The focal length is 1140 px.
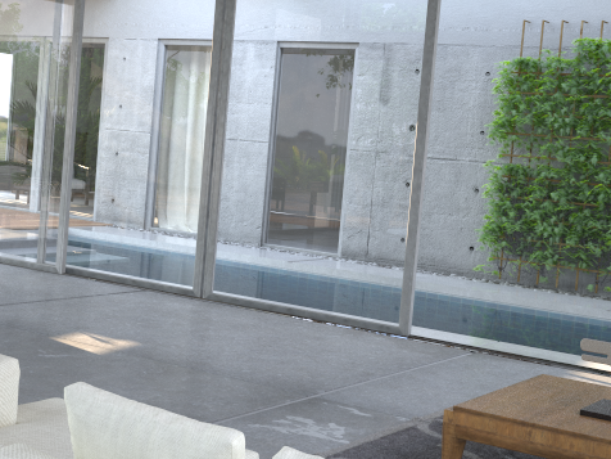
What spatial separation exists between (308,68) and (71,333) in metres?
2.82

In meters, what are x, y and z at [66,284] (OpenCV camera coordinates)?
(-1.96, 0.45, 9.23)

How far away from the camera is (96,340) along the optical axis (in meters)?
6.99

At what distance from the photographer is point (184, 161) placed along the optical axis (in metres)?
9.22

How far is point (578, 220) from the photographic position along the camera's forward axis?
11587 millimetres

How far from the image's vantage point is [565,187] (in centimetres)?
1168

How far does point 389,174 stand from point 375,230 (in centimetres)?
42

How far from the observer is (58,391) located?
5562 millimetres

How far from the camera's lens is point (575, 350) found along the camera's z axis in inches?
343

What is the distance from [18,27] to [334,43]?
3.24 metres

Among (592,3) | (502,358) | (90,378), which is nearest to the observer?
(90,378)

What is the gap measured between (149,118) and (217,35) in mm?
947

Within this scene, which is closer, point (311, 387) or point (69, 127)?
point (311, 387)

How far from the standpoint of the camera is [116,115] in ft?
31.5

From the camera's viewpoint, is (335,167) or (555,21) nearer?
(335,167)

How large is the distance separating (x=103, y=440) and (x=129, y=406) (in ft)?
0.33

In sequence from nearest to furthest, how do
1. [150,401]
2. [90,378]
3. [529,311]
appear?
[150,401]
[90,378]
[529,311]

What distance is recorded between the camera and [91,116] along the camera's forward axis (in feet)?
31.9

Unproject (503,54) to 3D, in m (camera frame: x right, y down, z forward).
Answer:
(2.08, -1.84, 12.16)

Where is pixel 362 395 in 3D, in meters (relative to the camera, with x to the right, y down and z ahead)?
(0.30, 0.88, 6.16)

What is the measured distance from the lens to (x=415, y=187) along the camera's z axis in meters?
8.15

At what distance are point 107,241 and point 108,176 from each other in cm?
55

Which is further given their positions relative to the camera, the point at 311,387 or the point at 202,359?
the point at 202,359
